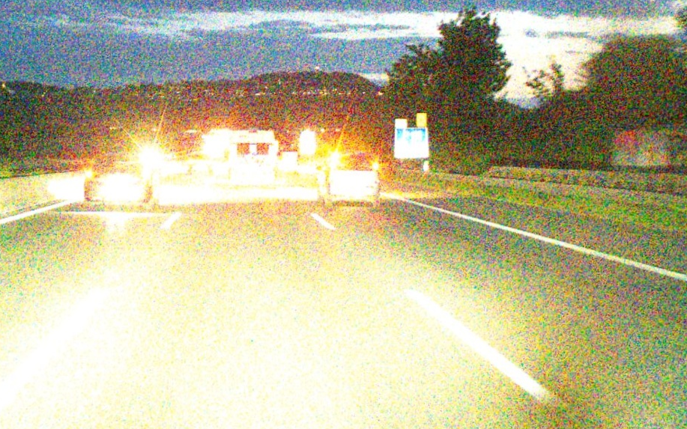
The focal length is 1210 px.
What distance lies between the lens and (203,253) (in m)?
18.7

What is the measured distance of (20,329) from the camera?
10347 mm

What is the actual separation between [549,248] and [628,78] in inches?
1059

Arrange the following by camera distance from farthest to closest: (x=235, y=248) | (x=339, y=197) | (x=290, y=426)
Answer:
1. (x=339, y=197)
2. (x=235, y=248)
3. (x=290, y=426)

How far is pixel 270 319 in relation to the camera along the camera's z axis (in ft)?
37.4

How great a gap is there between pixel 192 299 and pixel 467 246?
30.3 ft

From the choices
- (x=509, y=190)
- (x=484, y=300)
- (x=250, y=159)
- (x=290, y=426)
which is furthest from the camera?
(x=250, y=159)

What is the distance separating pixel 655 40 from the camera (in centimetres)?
4913

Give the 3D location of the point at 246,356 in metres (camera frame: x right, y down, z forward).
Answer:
(-0.75, 1.03, 9.32)

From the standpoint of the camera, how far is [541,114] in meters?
65.1

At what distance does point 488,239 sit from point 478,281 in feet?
26.7

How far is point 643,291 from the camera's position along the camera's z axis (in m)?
14.6

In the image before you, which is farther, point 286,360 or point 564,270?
point 564,270

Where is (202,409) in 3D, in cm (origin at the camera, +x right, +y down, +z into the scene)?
(-85, 112, 729)

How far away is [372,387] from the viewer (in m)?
8.18

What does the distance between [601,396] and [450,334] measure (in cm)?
272

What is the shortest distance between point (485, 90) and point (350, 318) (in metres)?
68.4

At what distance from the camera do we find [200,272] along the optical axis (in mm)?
15959

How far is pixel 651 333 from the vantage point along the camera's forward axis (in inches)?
435

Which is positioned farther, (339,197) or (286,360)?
(339,197)

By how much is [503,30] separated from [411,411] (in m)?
74.8

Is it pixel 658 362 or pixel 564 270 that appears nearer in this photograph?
pixel 658 362

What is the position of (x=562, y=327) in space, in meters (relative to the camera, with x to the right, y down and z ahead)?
(1.98, 0.98, 11.26)
